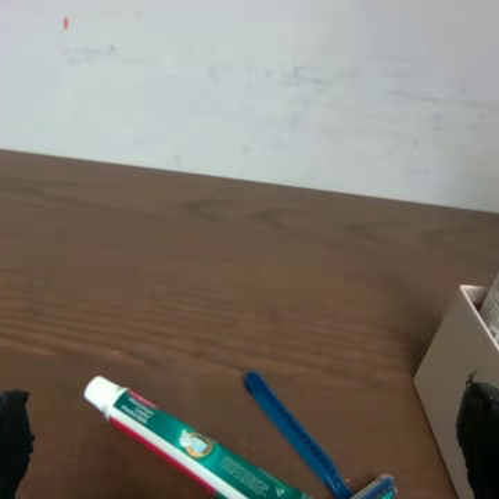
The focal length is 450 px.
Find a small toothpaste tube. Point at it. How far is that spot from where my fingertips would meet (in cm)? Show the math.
Where the fingertips would meet: pixel (231, 410), depth ≈ 9.5 cm
Small toothpaste tube: pixel (234, 478), depth ≈ 24.3 cm
Forward = object depth − fingertip depth = 24.3 − 9.5 = 14.8 cm
Right of the fingertips ≈ 0.0 cm
Down from the fingertips ≈ 9.0 cm
Total distance = √(forward² + right² + down²) = √(14.8² + 0.0² + 9.0²) = 17.3 cm
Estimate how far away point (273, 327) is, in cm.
37.1
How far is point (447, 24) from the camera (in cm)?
50.6
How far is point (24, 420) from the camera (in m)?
0.095
